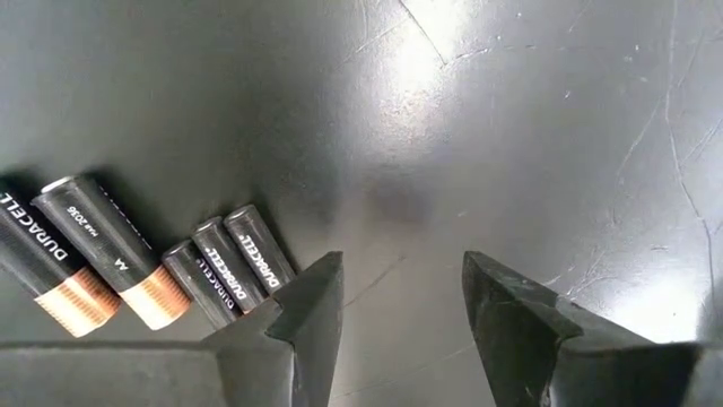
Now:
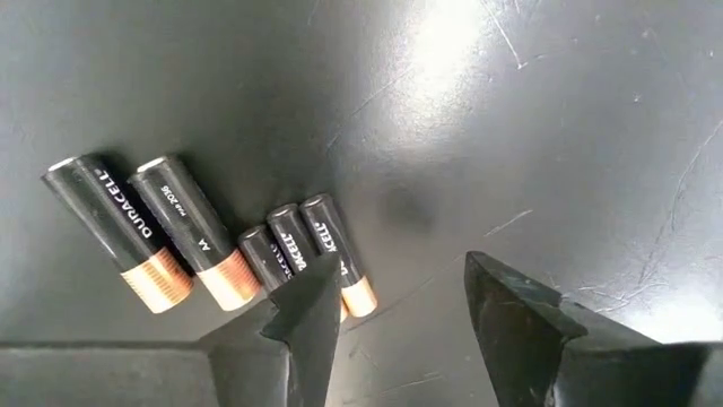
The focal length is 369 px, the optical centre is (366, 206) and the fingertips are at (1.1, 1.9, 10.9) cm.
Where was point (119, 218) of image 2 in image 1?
[27, 242]
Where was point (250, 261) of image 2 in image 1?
[176, 278]
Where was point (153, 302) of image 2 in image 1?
[73, 326]
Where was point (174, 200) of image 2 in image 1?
[83, 221]
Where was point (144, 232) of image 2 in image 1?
[56, 254]
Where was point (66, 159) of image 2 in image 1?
out of view
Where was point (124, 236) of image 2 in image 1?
[35, 260]
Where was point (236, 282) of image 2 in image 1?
[161, 299]
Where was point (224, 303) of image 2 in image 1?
[151, 322]
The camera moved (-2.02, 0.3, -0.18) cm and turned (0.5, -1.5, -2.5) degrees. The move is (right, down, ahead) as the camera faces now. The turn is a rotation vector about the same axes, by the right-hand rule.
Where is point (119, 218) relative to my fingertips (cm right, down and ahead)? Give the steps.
Match in image 1: (27, 242)
Lens distortion: small
With the camera's turn undone = (27, 242) rotated by (-0.5, 1.5, 2.5) degrees = (43, 230)
Disparity in x = 43 - 119 = -76 px
Pixels from centre = 43 - 366 = -323 px
Depth = (focal length · move right - pixels from centre · move ahead) / disparity = (369 · (-2.02) - (-323) · (-0.18)) / (-76) = (-745.38 - 58.14) / (-76) = -803.52 / (-76) = 10.6 cm
Right of the camera = (x - centre x) · depth / focal length = (119 - 366) · 10.6 / 369 = -7.1 cm
Down from the camera = (y - centre y) · depth / focal length = (218 - 206) · 10.6 / 369 = 0.3 cm
Offset = (right, down, depth) - fingertips = (-7.1, 0.3, 10.6) - (1.1, 1.9, 10.9) = (-8.2, -1.6, -0.3) cm
Is that point where the fingertips would close? no
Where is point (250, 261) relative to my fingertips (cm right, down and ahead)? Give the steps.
Match in image 1: (176, 278)
Lens distortion: small
With the camera's turn undone = (176, 278) rotated by (-0.5, 1.5, 2.5) degrees = (185, 272)
Disparity in x = 185 - 250 = -65 px
Pixels from centre = 185 - 366 = -181 px
Depth = (focal length · move right - pixels from centre · move ahead) / disparity = (369 · (-2.02) - (-181) · (-0.18)) / (-65) = (-745.38 - 32.58) / (-65) = -777.96 / (-65) = 12.0 cm
Right of the camera = (x - centre x) · depth / focal length = (250 - 366) · 12.0 / 369 = -3.8 cm
Down from the camera = (y - centre y) · depth / focal length = (261 - 206) · 12.0 / 369 = 1.8 cm
Offset = (right, down, depth) - fingertips = (-3.8, 1.8, 12.0) - (1.1, 1.9, 10.9) = (-4.9, -0.1, 1.1) cm
Is that point where the fingertips would close? maybe
